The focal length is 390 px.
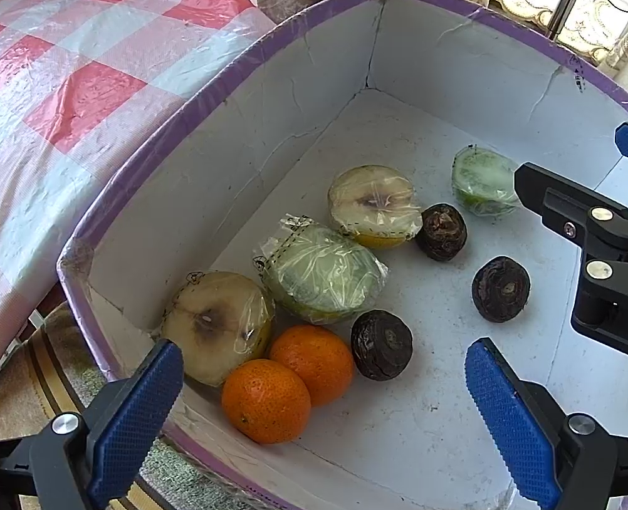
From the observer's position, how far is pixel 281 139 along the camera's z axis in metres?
0.26

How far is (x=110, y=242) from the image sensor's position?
5.64 inches

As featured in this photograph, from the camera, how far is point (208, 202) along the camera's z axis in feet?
0.69

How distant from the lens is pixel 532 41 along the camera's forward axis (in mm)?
229

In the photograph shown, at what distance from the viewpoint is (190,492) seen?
0.344 feet

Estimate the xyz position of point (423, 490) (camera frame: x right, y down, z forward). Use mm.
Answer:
(62, 136, 187)

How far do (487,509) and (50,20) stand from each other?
18.02 inches

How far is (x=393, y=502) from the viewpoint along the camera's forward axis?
17.8 cm

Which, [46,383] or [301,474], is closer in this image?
[46,383]

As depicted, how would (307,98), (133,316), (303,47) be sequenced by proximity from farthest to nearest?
(307,98)
(303,47)
(133,316)

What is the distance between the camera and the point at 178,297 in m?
0.21

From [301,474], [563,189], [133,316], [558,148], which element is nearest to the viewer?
[563,189]

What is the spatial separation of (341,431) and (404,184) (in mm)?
162

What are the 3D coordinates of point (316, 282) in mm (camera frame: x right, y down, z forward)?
(1, 14, 200)

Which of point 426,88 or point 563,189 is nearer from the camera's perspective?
point 563,189

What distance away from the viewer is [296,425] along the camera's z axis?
16.0cm

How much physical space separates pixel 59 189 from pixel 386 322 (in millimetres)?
177

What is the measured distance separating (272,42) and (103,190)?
0.407 ft

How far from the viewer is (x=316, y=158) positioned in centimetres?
29.2

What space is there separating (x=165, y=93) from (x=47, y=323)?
12.6 cm

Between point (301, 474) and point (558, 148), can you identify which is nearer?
point (301, 474)

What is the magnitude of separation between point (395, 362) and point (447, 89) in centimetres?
23.6

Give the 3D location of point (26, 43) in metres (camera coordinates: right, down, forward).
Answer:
(-0.215, -0.153, 0.194)
